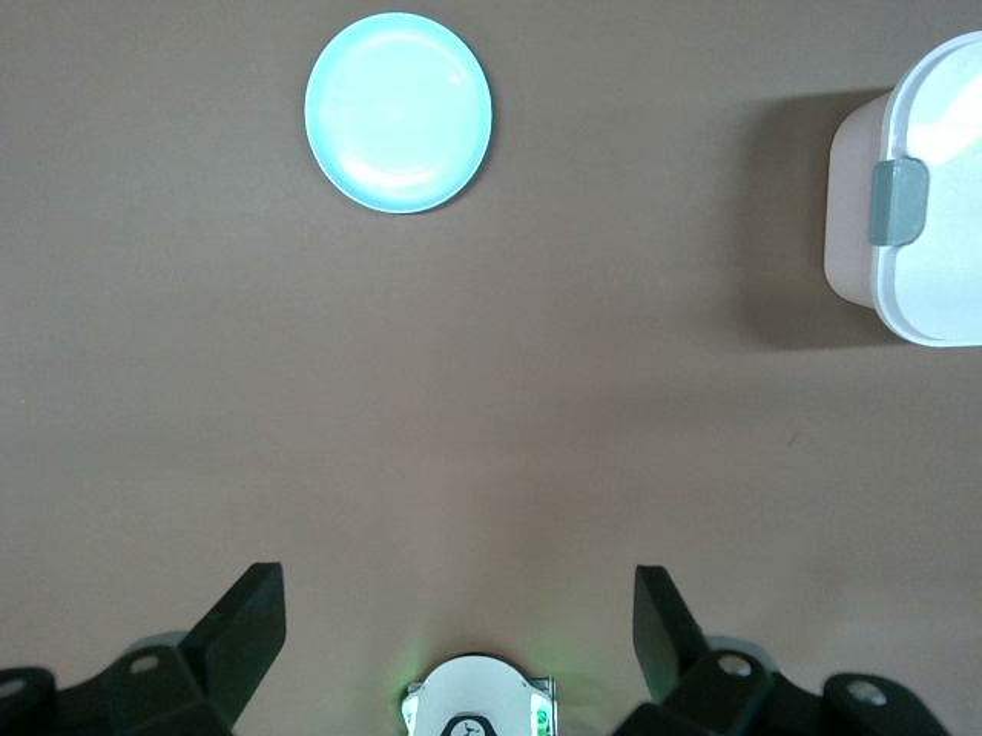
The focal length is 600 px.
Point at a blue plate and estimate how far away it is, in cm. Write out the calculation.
Pixel: (396, 114)
Edge pixels: (306, 112), (491, 112)
Apparent size = 491 - 306 = 185 px
True size: about 18.4 cm
Depth = focal length * true size / apparent size = 600 * 18.4 / 185 = 59.7 cm
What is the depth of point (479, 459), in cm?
68.3
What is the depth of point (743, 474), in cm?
68.2
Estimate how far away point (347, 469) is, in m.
0.689
